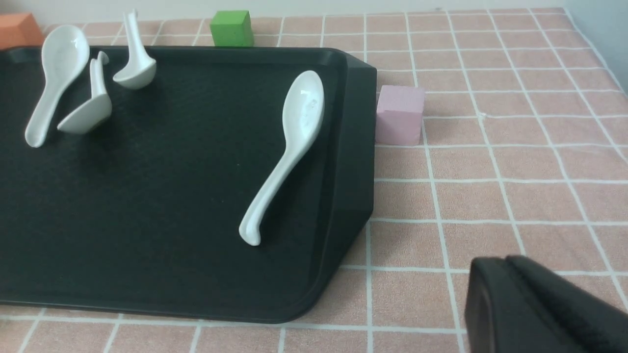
Prompt: Range to the spot at column 149, row 90?
Response: approximately 427 mm

Prompt: Q: distance between the spot at column 488, row 195 and the black tray near column 353, row 146?
Response: approximately 100 mm

